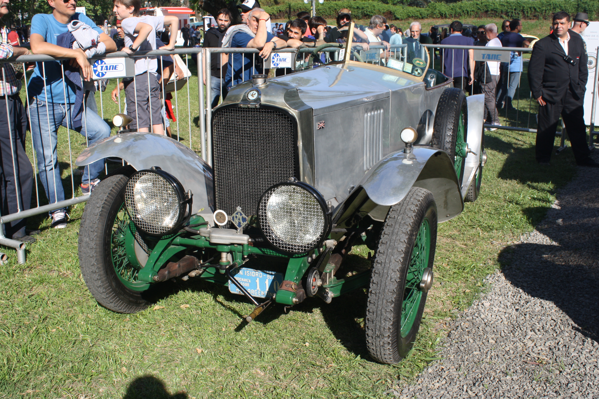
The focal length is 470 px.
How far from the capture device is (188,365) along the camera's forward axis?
2.74 meters

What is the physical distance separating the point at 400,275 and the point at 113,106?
10.1 m

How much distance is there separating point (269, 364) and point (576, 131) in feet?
19.7

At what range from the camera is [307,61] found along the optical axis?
4391mm

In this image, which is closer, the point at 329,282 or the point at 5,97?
the point at 329,282

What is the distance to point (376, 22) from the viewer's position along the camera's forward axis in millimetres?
8547

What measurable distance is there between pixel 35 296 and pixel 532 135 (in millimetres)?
8414

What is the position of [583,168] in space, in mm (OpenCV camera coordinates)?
(4076, -443, 6688)

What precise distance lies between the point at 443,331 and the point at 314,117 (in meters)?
1.62

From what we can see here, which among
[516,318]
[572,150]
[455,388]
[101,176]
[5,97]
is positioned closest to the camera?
[455,388]

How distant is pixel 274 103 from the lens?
2.72 metres

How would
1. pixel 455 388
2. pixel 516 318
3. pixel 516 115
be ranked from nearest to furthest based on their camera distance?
pixel 455 388, pixel 516 318, pixel 516 115

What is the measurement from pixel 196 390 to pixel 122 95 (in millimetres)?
10767

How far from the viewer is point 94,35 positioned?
4.41 meters

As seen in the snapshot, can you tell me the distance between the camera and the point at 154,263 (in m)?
2.94

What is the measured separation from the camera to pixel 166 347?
9.53ft

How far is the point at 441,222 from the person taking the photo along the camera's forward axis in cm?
398

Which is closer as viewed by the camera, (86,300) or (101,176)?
(86,300)

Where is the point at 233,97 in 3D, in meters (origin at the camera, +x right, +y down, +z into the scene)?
(-0.41, -0.63, 2.88)

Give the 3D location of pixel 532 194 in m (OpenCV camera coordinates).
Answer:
(2.83, -0.06, 5.66)

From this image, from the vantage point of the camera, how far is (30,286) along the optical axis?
3.60 meters

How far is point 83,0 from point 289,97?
44.8 metres

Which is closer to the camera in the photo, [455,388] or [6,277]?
[455,388]
